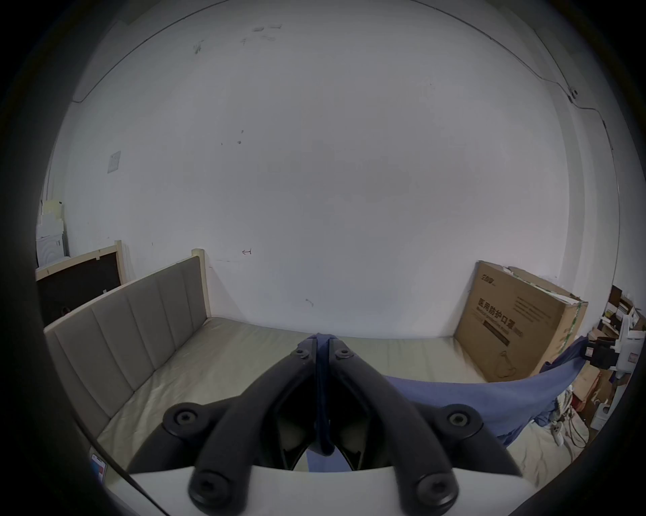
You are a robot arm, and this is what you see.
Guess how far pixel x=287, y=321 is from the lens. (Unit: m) Approx. 0.984 m
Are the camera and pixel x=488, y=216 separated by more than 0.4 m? Yes
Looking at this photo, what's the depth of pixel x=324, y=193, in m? Approx. 0.825 m
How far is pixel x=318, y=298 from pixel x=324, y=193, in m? Approx. 0.513 m
